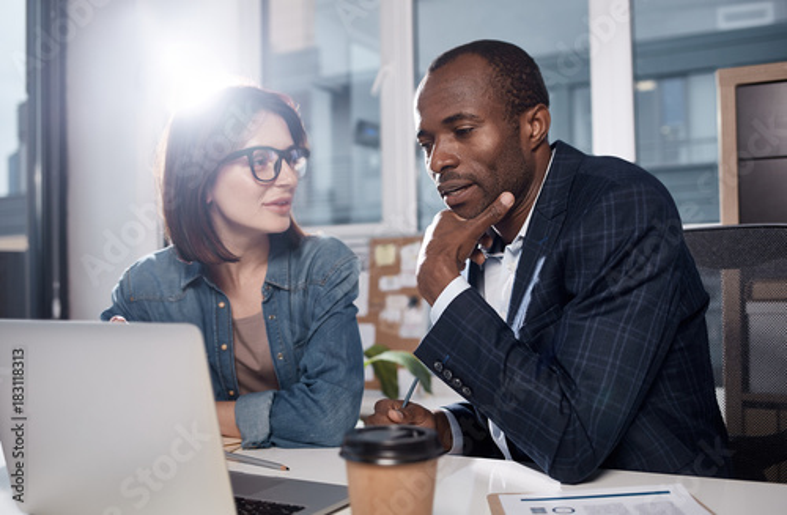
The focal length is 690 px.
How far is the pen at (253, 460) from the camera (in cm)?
93.3
